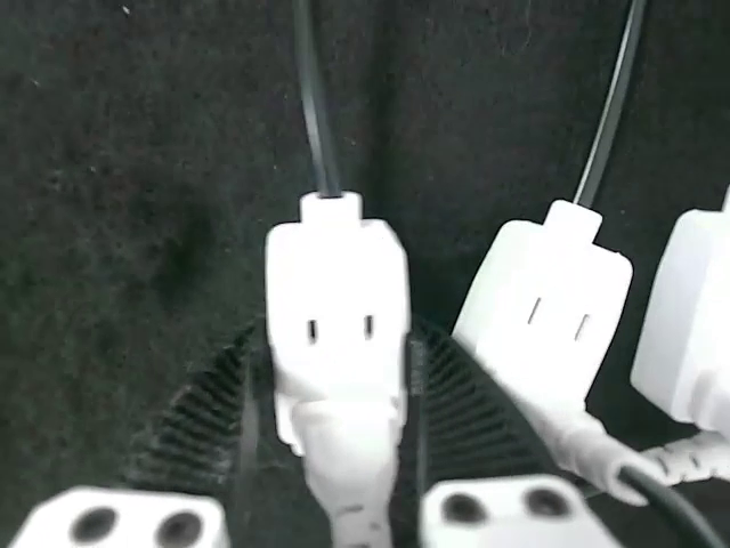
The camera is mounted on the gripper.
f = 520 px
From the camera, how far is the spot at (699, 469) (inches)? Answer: 5.1 inches
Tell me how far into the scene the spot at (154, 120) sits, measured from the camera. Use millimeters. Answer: 119 millimeters
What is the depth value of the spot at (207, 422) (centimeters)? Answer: 9.4 centimeters
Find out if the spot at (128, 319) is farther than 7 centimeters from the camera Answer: yes
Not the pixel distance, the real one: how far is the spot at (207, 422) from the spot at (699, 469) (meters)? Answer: 0.120 meters
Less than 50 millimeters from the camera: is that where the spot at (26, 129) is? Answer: no
